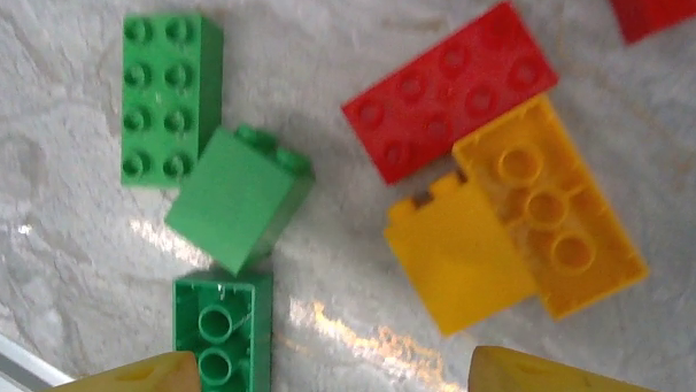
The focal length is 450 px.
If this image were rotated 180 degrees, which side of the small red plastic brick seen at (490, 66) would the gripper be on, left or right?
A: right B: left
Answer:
A
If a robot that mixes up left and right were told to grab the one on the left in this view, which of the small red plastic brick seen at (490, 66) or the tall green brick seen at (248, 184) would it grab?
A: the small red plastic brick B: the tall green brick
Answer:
A
